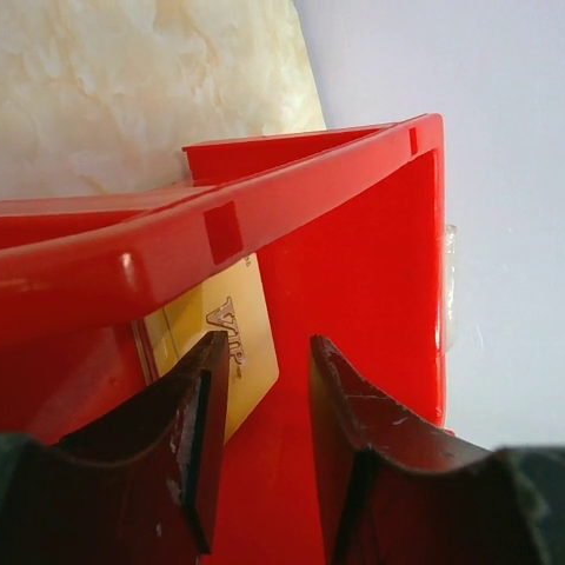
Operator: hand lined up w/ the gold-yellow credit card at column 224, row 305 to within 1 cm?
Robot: No.
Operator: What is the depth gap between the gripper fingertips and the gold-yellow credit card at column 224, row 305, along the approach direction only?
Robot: 3.0 cm.
